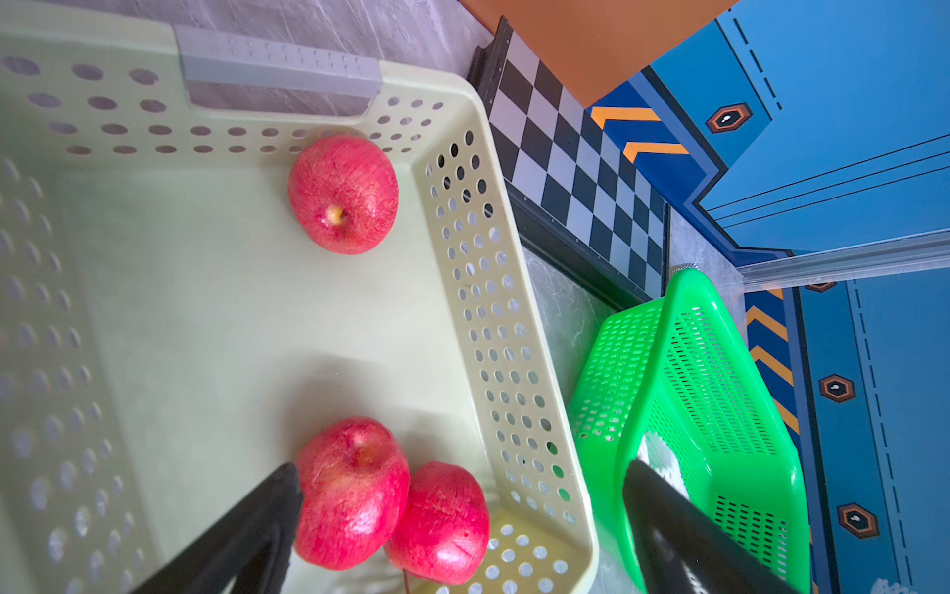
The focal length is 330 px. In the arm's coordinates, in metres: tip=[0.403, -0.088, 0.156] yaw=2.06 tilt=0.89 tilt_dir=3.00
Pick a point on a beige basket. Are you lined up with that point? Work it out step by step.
Beige basket: at (193, 337)
Going straight down, the gripper lands at: (358, 432)
Offset right in the image ≈ -0.073 m
Offset up in the image ≈ 0.044 m
Image right, in the arm's axes = (cos(yaw), sin(yaw)) = (cos(2.06), sin(2.06)) = (-0.470, 0.883)
Image up, in the arm's axes = (-sin(yaw), cos(yaw)) = (-0.883, -0.470)
Move = offset right · image right + offset up · image up = -0.073 · (-0.470, 0.883) + 0.044 · (-0.883, -0.470) = (-0.005, -0.085) m
Target = tip + move = (0.403, -0.088) + (-0.005, -0.085) = (0.398, -0.173) m
Length of the move = √((-0.005)² + (-0.085)²) = 0.085 m
Lined up (within 0.02 m)? 0.085 ≥ 0.02, so no
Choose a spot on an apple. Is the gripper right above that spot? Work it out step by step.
Apple: at (341, 188)
Going straight down, the gripper lands at: (358, 432)
Offset right in the image ≈ -0.019 m
Offset up in the image ≈ 0.115 m
Image right, in the arm's axes = (cos(yaw), sin(yaw)) = (cos(2.06), sin(2.06)) = (-0.470, 0.883)
Image up, in the arm's axes = (-sin(yaw), cos(yaw)) = (-0.883, -0.470)
Move = offset right · image right + offset up · image up = -0.019 · (-0.470, 0.883) + 0.115 · (-0.883, -0.470) = (-0.093, -0.071) m
Target = tip + move = (0.403, -0.088) + (-0.093, -0.071) = (0.310, -0.159) m
Length of the move = √((-0.093)² + (-0.071)²) = 0.117 m
Lined up (within 0.02 m)? 0.117 ≥ 0.02, so no
